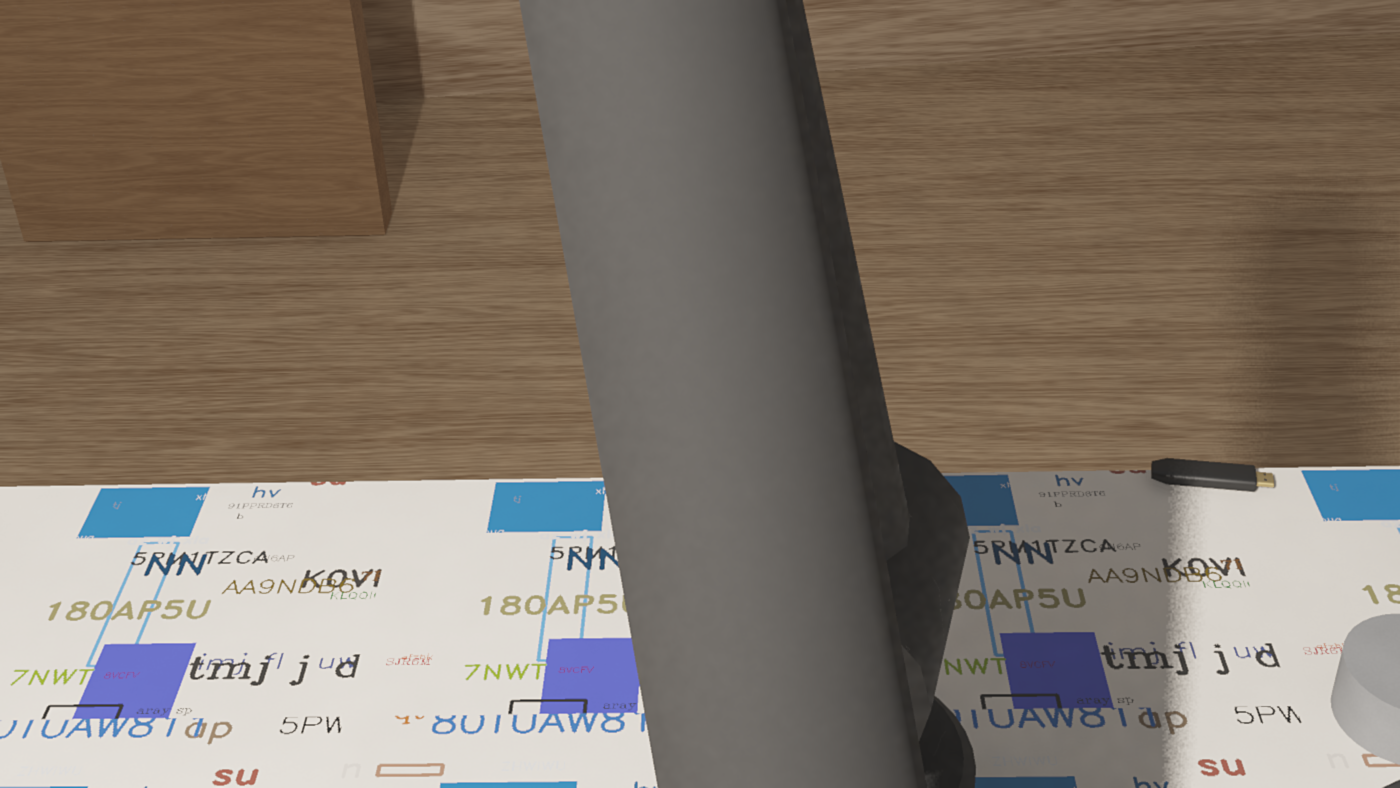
Of the spot at pixel [962, 490] and the spot at pixel [482, 745], which has the smaller depth? Use a full sentence.
Weighing the spot at pixel [962, 490] against the spot at pixel [482, 745] for camera distance, the nearer is the spot at pixel [482, 745].
Give the 3D distance separating the plug @ [1209, 474] and the spot at pixel [962, 490]. Use a full sentence.
Going straight from the plug @ [1209, 474] to the spot at pixel [962, 490] covers 3.9 in.
Please report the distance between the lens and the plug @ [1209, 474]. Use a full sentence.
The z-distance from the camera to the plug @ [1209, 474] is 27.2 in.
The spot at pixel [800, 100] is how far from the camera? Use a full sentence.
In this image, the depth of the spot at pixel [800, 100] is roughly 13.3 in.
